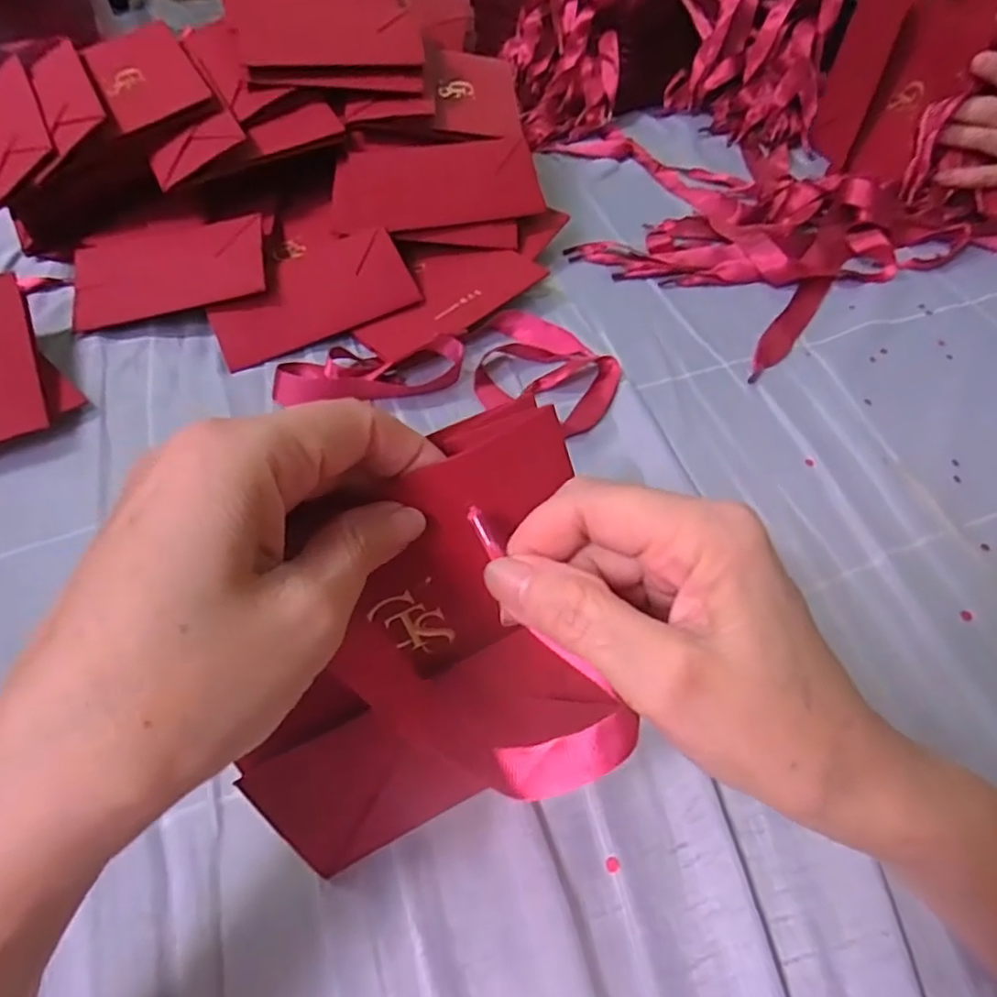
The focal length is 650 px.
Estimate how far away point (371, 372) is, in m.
0.407
